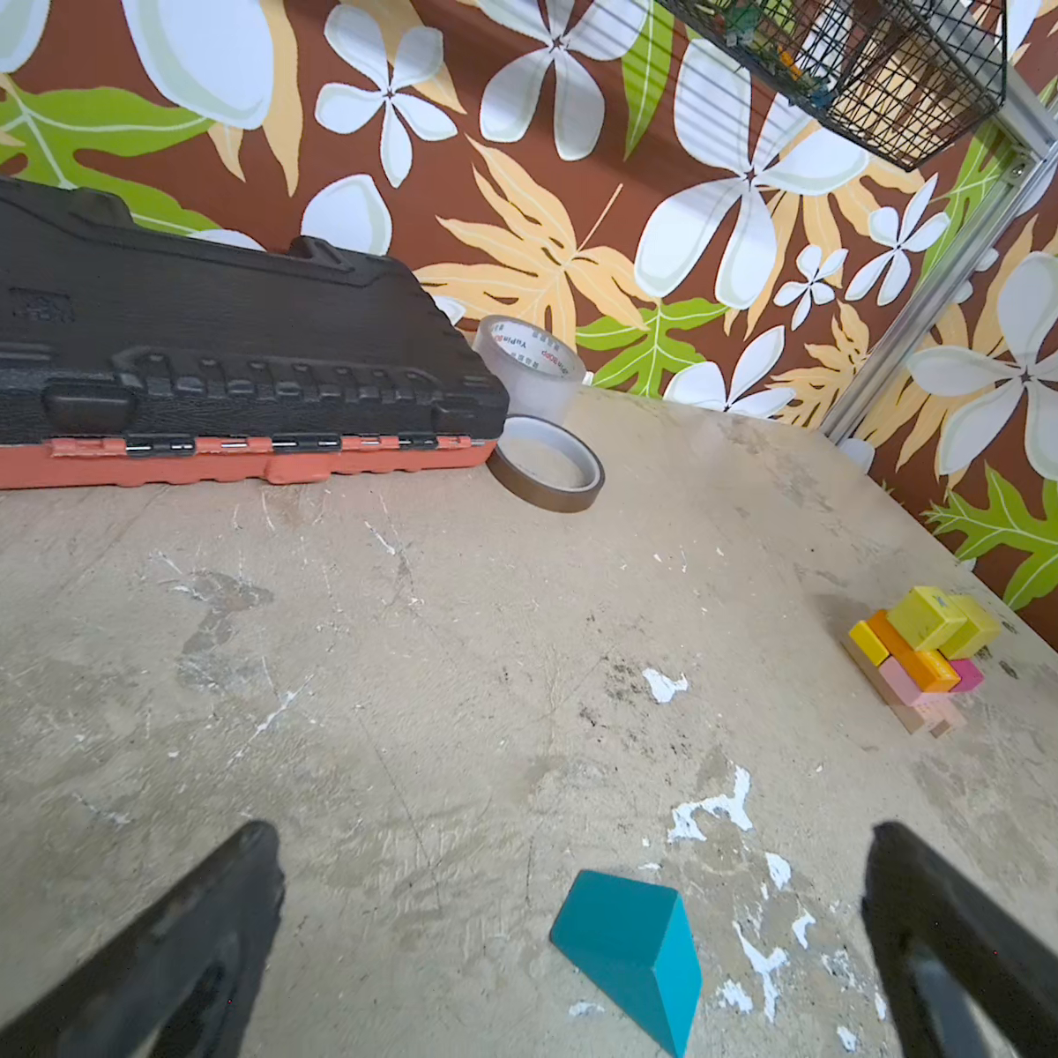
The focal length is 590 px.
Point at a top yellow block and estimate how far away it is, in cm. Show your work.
Position in the image: (925, 619)
Opposite edges: (902, 638), (951, 595)
Apparent size = √((951 − 902)² + (638 − 595)²) = 65 px
Real size ≈ 4.1 cm
Distance = focal length × real size / apparent size = 590 × 4.1 / 65 = 37.2 cm
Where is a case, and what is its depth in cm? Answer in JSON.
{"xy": [126, 354], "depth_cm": 25.2}
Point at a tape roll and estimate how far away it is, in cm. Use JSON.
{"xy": [561, 497], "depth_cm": 40.8}
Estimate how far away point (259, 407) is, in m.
0.281
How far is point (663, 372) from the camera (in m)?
0.694
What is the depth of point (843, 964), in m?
0.258
